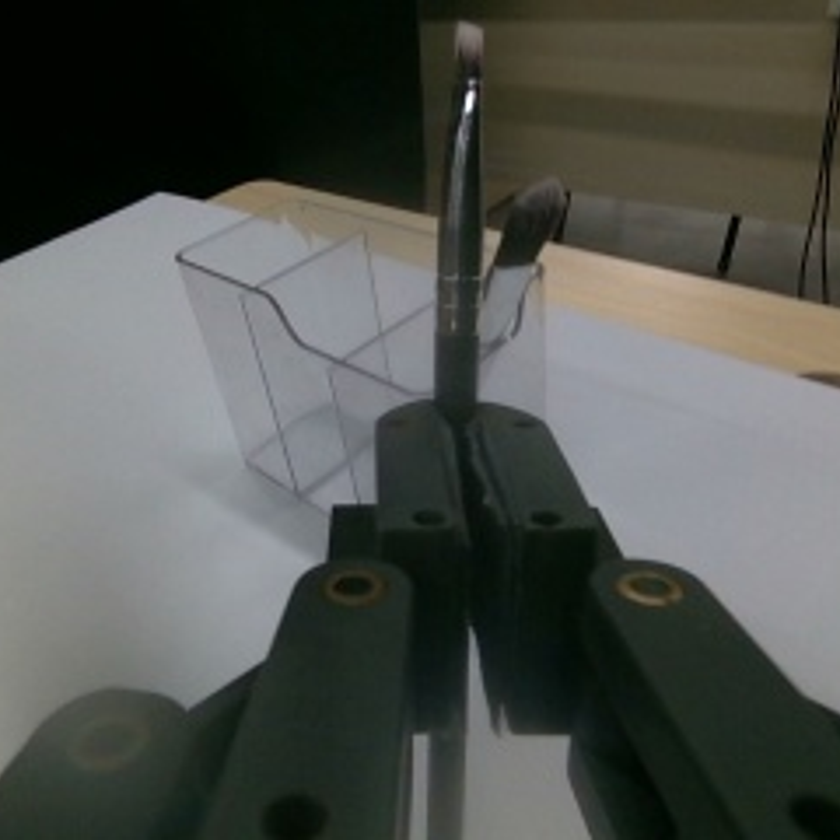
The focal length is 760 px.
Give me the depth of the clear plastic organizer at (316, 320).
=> approximately 287 mm
